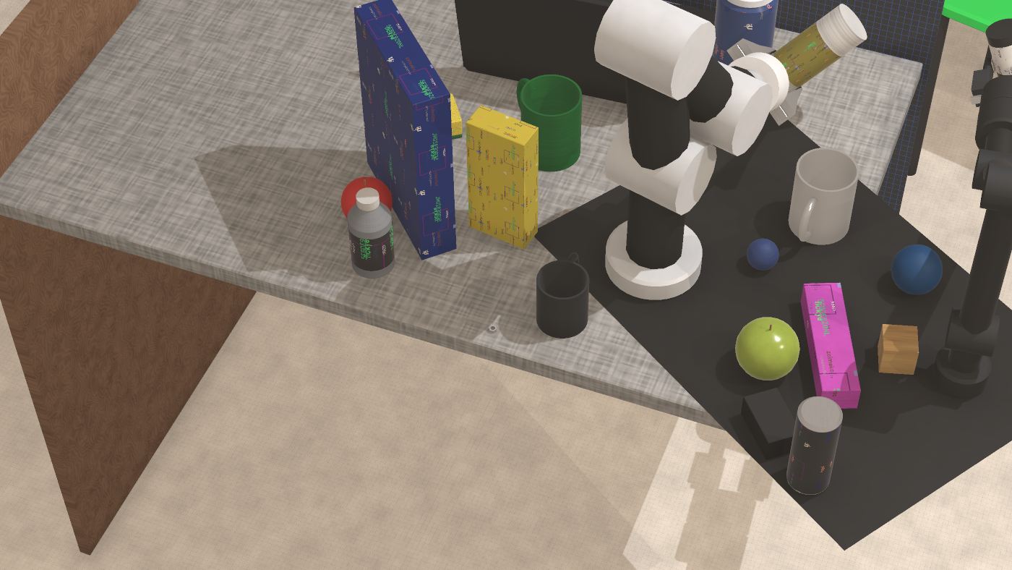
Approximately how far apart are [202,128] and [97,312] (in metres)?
0.49

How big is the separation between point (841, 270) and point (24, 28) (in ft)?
3.84

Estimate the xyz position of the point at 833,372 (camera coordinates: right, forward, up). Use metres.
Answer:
(0.412, 2.385, -0.110)

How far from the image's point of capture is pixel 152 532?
334.1cm

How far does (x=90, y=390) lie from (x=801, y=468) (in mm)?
1353

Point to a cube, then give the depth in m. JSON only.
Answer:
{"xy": [898, 349], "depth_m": 2.400}

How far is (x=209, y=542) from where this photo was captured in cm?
332.5

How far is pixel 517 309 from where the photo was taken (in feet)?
8.23

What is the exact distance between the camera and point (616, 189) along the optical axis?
2653mm

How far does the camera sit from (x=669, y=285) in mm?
2492

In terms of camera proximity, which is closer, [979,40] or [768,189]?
[768,189]

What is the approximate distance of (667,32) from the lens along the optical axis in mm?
2171

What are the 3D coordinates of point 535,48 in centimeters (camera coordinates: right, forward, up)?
(4.3, 272.0, 33.8)

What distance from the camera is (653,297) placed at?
98.74 inches

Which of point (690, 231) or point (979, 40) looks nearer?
point (690, 231)

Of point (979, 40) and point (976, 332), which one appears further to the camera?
point (979, 40)

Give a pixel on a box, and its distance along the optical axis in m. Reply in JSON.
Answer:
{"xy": [407, 126], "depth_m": 2.410}

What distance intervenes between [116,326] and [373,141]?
76.8cm

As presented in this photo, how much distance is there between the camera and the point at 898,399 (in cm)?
240.3
